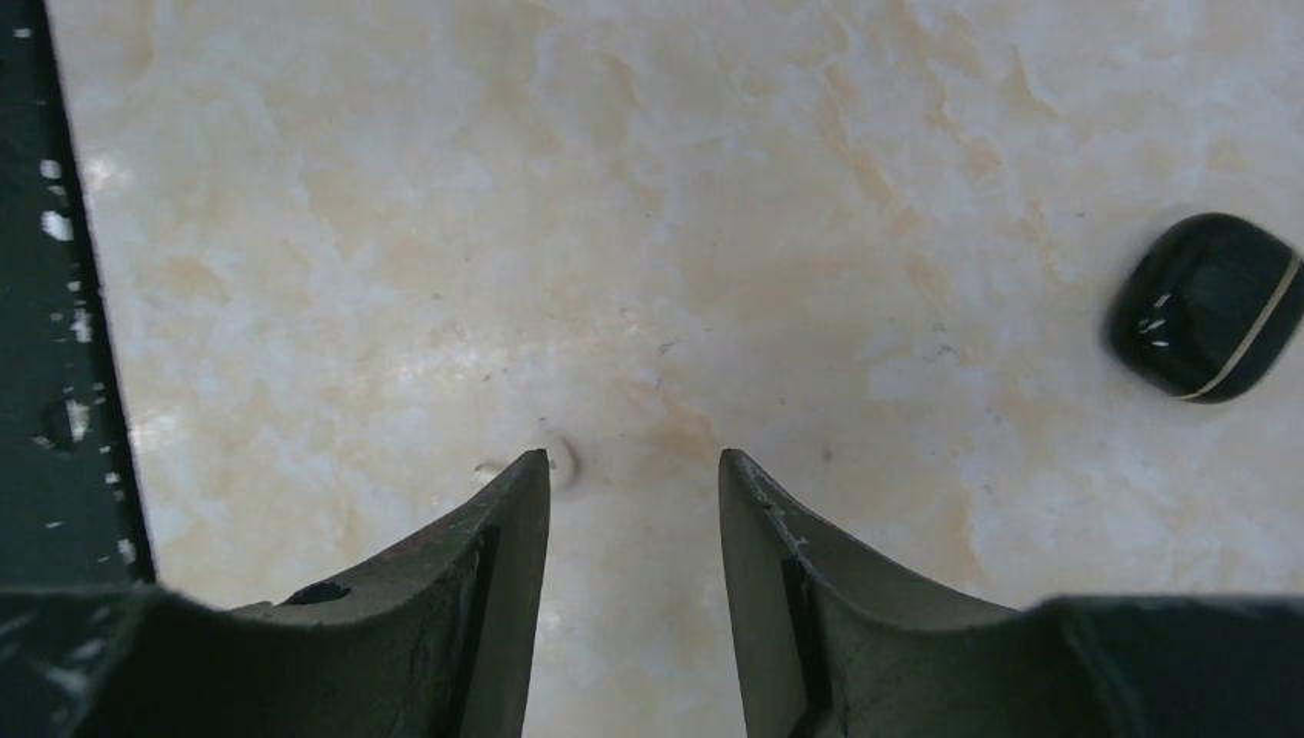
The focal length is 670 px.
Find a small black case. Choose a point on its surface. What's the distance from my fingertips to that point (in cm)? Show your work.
Where the fingertips would meet: pixel (634, 465), depth ≈ 14.9 cm
Small black case: pixel (1206, 311), depth ≈ 18.8 cm
Ahead = object depth - fingertip depth = 18.8 - 14.9 = 3.9 cm
Right of the fingertips ≈ 16.3 cm
Down from the fingertips ≈ -3.8 cm
Total distance = sqrt(ahead^2 + right^2 + down^2) = sqrt(3.9^2 + 16.3^2 + (-3.8)^2) = 17.2 cm
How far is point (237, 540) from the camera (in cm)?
21.5
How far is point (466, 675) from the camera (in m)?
0.078
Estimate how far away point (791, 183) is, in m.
0.212
